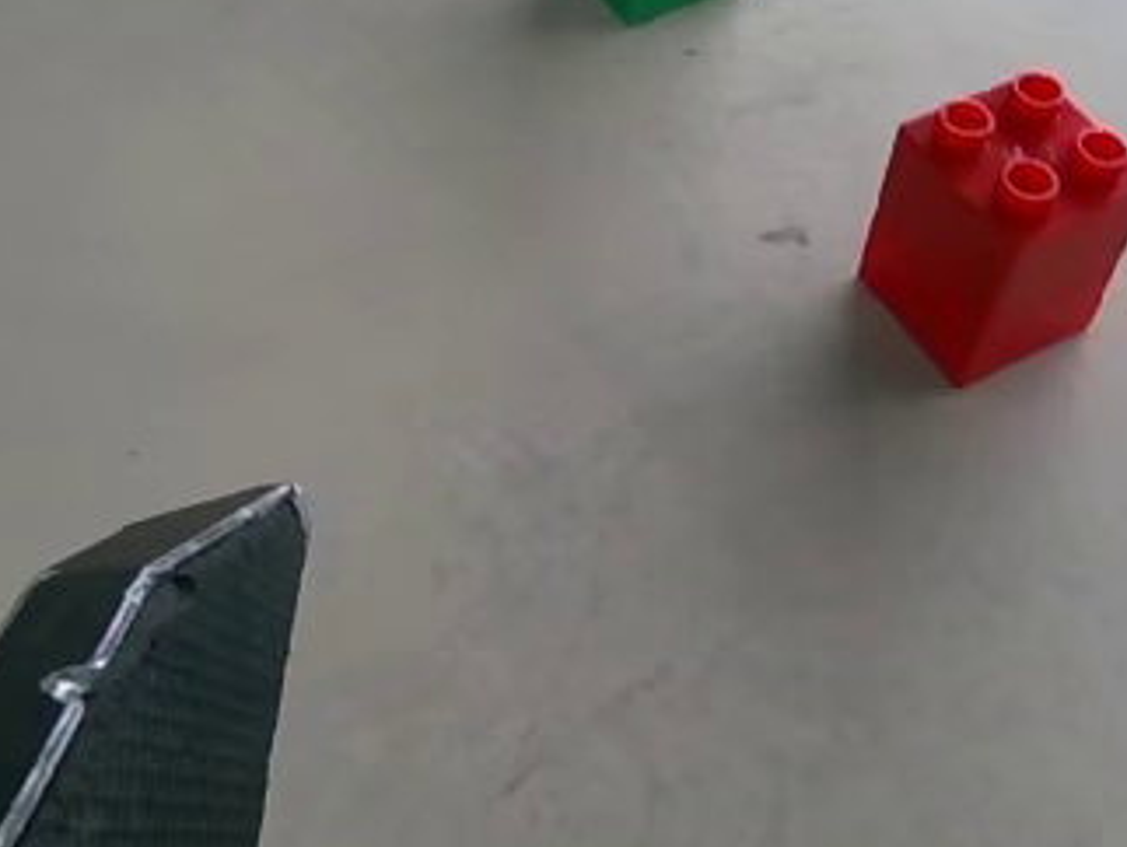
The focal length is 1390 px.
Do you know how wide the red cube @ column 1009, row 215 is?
1.8 inches

